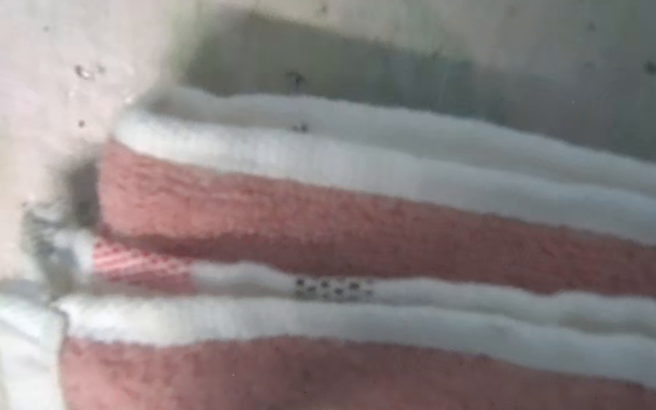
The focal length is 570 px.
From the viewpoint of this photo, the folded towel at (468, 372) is 0.077 m away.
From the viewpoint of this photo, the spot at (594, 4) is 0.075 m away.
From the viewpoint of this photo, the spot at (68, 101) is 0.095 m away.
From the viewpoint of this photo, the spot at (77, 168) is 0.101 m away.
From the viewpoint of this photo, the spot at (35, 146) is 0.100 m away.
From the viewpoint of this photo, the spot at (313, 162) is 0.076 m away.
